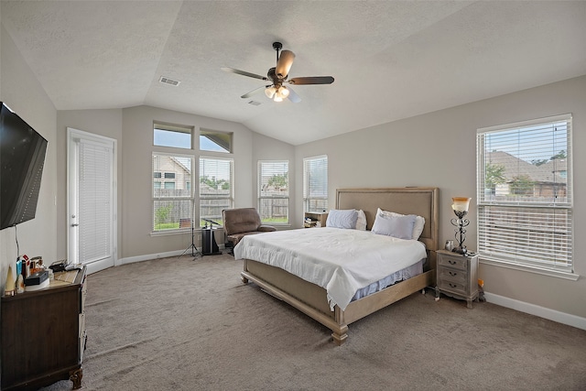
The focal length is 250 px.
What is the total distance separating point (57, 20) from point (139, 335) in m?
2.92

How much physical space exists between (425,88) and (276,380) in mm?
3924

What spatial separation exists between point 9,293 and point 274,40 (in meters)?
3.32

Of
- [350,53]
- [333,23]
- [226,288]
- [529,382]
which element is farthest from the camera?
[226,288]

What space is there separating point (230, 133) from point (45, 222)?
4161 mm

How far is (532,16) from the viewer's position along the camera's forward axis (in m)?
2.30

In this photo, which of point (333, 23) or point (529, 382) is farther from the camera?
point (333, 23)

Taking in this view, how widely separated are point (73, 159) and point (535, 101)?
6.63m

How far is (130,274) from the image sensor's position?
4430 millimetres

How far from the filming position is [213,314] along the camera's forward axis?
3.01 m

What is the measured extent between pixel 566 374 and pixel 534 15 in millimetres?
3087

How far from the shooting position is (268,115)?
5730 mm

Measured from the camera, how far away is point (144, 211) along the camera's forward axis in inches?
209

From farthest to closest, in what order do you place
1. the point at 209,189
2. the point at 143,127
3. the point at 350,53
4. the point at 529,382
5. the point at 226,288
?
the point at 209,189, the point at 143,127, the point at 226,288, the point at 350,53, the point at 529,382

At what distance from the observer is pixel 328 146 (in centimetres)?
596

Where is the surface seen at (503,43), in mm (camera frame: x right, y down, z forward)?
(2174, -1572, 2613)

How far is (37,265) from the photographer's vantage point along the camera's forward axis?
213 cm

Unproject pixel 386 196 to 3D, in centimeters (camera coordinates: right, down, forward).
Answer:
(172, 2, 462)

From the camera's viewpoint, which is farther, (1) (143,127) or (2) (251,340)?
(1) (143,127)

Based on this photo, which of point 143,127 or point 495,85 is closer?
point 495,85

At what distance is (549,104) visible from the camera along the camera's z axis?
2.96 metres

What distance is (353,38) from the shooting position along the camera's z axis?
9.43 ft

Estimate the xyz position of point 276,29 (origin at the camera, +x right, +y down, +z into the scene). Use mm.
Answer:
(-178, -1845, 2812)
